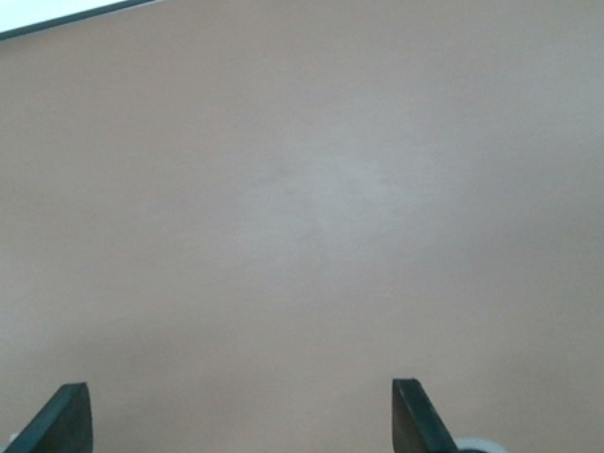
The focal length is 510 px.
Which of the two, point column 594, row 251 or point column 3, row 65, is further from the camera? Point column 594, row 251
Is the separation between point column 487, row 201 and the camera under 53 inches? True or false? True
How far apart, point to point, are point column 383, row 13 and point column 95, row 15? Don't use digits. Twelve inches
